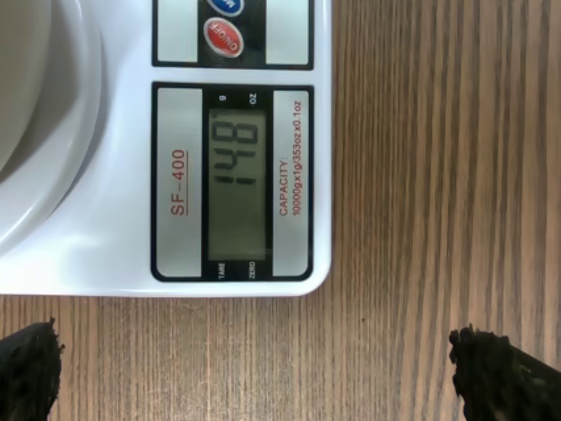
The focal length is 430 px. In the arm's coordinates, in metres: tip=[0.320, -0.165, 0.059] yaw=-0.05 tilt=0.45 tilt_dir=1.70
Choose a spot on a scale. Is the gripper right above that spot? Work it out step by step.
Scale: at (242, 288)
Spot straight below the gripper: (278, 293)
Offset right in the image ≈ -0.013 m
Offset up in the image ≈ 0.002 m
Image right, in the arm's axes = (cos(yaw), sin(yaw)) = (cos(-0.05), sin(-0.05)) = (0.999, -0.050)
Image up, in the arm's axes = (-sin(yaw), cos(yaw)) = (0.050, 0.999)
Move = offset right · image right + offset up · image up = -0.013 · (0.999, -0.050) + 0.002 · (0.050, 0.999) = (-0.013, 0.003) m
New position = tip + move = (0.320, -0.165) + (-0.013, 0.003) = (0.307, -0.162) m
Distance to move = √((-0.013)² + 0.003²) = 0.013 m
Lined up (within 0.02 m)? 0.013 < 0.02, so yes
